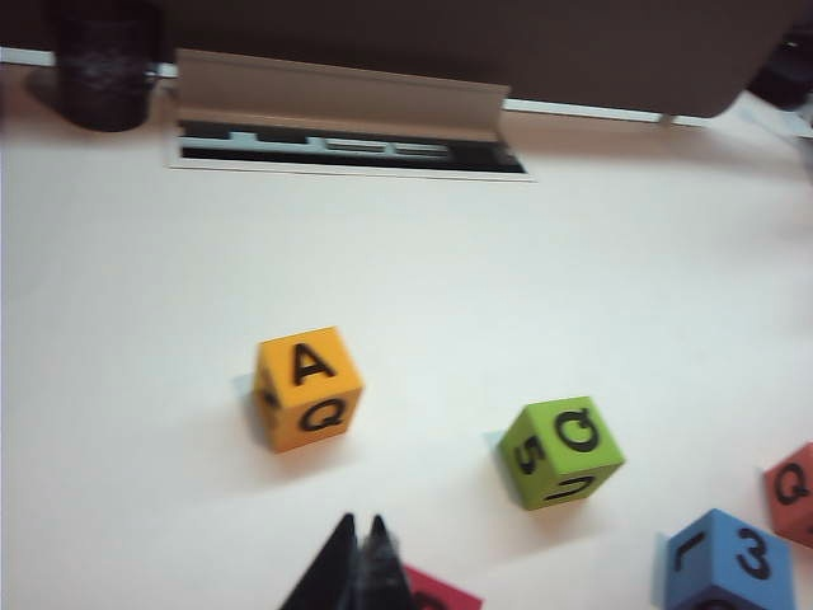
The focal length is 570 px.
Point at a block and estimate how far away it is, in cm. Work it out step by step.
Location: (560, 451)
Opposite edges: (510, 471), (607, 428)
Apparent span = √((607 − 510)² + (471 − 428)²) = 106 px
True span ≈ 7.0 cm
Depth = focal length × true span / apparent span = 570 × 7.0 / 106 = 37.6 cm
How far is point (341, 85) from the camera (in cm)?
62.1
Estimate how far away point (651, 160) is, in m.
0.79
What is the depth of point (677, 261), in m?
0.63
